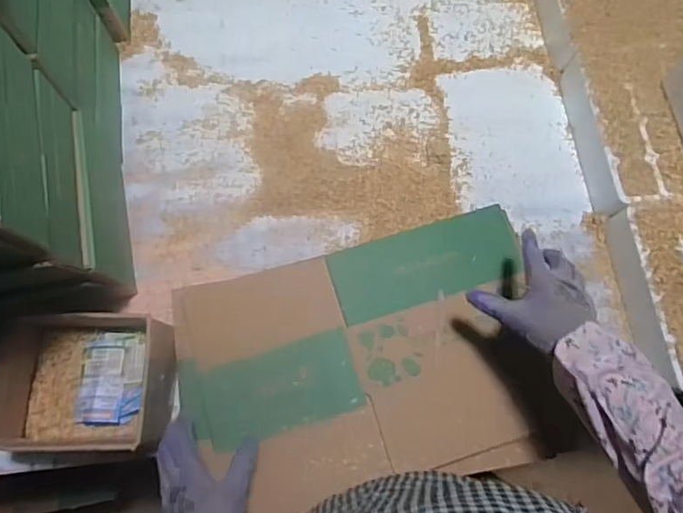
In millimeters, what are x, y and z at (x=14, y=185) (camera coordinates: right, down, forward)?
(-259, -57, 438)

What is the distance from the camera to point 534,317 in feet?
1.78

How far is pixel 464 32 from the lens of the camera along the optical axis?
876 mm

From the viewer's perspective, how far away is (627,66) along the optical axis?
786 mm

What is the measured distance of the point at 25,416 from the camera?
658 millimetres

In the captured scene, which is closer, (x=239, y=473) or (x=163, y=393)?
(x=239, y=473)

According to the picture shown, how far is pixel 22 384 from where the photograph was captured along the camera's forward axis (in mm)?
648

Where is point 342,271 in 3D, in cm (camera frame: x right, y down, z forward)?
(0.1, 1.8, 69.4)

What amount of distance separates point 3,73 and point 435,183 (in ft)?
1.79

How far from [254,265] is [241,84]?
0.28 m

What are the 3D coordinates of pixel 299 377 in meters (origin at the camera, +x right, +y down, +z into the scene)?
(-0.049, 0.142, 0.671)

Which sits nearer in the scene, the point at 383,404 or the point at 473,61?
the point at 383,404

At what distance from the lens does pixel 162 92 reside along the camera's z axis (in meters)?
0.83

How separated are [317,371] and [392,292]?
0.13 m

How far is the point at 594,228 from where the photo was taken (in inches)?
31.28

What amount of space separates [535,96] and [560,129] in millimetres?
66

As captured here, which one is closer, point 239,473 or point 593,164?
point 239,473

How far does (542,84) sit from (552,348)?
1.653 ft

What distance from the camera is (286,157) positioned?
0.79 meters

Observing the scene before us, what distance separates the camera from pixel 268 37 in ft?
2.81

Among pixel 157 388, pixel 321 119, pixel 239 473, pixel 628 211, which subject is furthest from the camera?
pixel 321 119

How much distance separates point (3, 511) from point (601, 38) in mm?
1278

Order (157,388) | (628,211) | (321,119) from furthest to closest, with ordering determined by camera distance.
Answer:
1. (321,119)
2. (628,211)
3. (157,388)
